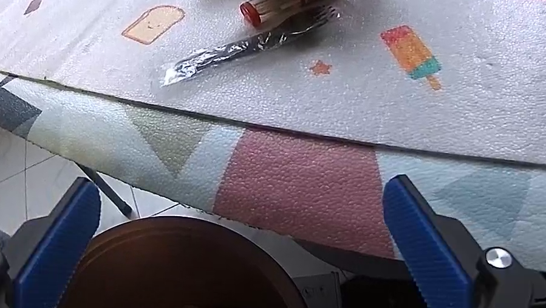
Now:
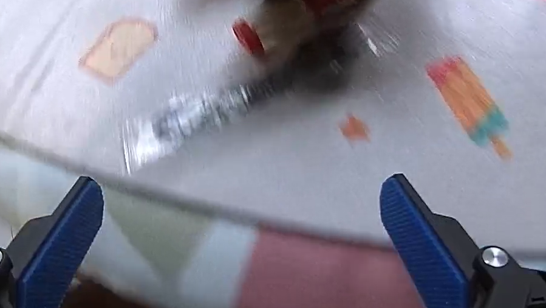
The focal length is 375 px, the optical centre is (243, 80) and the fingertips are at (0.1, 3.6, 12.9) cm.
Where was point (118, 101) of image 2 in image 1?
[151, 56]
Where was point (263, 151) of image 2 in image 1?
[253, 80]
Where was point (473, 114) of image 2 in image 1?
[414, 62]
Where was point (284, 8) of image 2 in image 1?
out of view
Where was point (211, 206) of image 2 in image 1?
[211, 115]
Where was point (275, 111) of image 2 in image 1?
[264, 57]
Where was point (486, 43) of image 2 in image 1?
[434, 19]
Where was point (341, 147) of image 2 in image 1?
[310, 79]
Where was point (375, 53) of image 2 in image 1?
[343, 24]
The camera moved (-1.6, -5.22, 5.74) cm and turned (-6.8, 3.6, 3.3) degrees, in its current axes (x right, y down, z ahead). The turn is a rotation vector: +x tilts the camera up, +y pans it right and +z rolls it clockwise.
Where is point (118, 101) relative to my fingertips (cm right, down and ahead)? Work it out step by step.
Match in image 1: (151, 56)
Lens distortion: small
Corrected for the turn = (151, 56) rotated by (6.8, -3.6, -3.3) degrees = (121, 16)
Disparity in y = 16 − 101 = -85 px
Pixels from centre = 16 − 80 = -64 px
Depth = (focal length × move down − pixels from centre × move ahead) / disparity = (375 × (-5.22) − (-64) × 5.74) / (-85) = (-1957.5 − (-367.36)) / (-85) = -1590.14 / (-85) = 18.7 cm
Right of the camera ≈ -6.5 cm
Down from the camera ≈ 1.1 cm
From the fingertips = (right, down, depth) − fingertips = (-6.5, 1.1, 18.7) − (0.1, 3.6, 12.9) = (-6.6, -2.5, 5.8) cm
Would the fingertips close on that exact spot? no
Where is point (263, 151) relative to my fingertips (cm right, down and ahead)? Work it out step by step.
Match in image 1: (253, 80)
Lens distortion: small
Corrected for the turn = (253, 80) rotated by (6.8, -3.6, -3.3) degrees = (228, 35)
Disparity in y = 35 − 151 = -116 px
Pixels from centre = 35 − 80 = -45 px
Depth = (focal length × move down − pixels from centre × move ahead) / disparity = (375 × (-5.22) − (-45) × 5.74) / (-116) = (-1957.5 − (-258.3)) / (-116) = -1699.2 / (-116) = 14.6 cm
Right of the camera = (x − centre x) × depth / focal length = (263 − 243) × 14.6 / 375 = 0.8 cm
Down from the camera = (y − centre y) × depth / focal length = (151 − 80) × 14.6 / 375 = 2.8 cm
From the fingertips = (right, down, depth) − fingertips = (0.8, 2.8, 14.6) − (0.1, 3.6, 12.9) = (0.7, -0.8, 1.7) cm
Would the fingertips close on that exact spot? no
